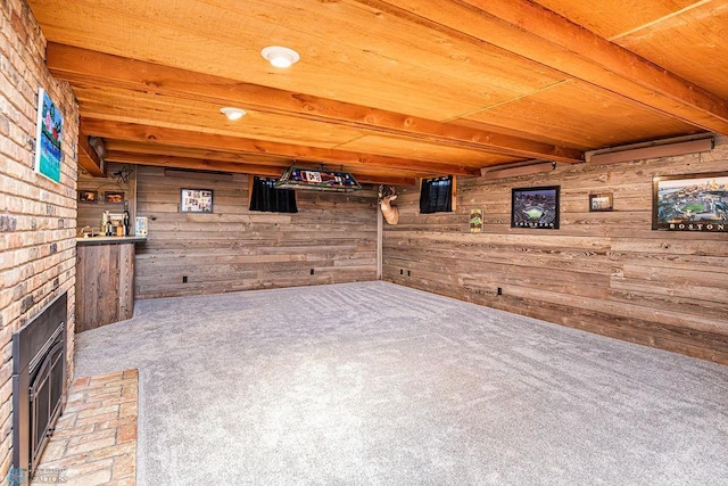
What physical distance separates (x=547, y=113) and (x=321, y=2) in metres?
2.43

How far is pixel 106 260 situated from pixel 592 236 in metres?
6.12

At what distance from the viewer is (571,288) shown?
506cm

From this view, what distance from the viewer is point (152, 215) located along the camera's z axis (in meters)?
6.68

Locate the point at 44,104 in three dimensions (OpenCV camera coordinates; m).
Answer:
(-1.74, -0.76, 2.07)

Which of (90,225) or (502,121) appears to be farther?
(90,225)

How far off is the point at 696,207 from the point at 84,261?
6.79 meters

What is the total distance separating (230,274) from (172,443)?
211 inches

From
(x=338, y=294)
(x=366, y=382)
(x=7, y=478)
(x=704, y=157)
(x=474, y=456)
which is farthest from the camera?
(x=338, y=294)

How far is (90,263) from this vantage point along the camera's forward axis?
4551 mm

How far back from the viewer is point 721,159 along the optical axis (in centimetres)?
377

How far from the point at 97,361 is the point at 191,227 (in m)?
3.82

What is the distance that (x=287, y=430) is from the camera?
2.39 meters

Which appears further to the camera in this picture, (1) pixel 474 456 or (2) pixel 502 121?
(2) pixel 502 121

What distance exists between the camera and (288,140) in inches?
183

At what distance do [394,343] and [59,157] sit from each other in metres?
3.33

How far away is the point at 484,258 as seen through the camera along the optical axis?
6340 millimetres

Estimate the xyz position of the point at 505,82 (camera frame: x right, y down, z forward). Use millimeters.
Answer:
(988, -1119, 2646)

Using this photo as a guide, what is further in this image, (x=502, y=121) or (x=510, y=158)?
(x=510, y=158)

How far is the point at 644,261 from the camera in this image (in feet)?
14.2

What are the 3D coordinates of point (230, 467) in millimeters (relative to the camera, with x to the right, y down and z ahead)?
(-716, 1200, 2031)

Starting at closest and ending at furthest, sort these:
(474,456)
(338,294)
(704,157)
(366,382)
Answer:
(474,456) < (366,382) < (704,157) < (338,294)

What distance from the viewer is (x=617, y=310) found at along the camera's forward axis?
4574mm
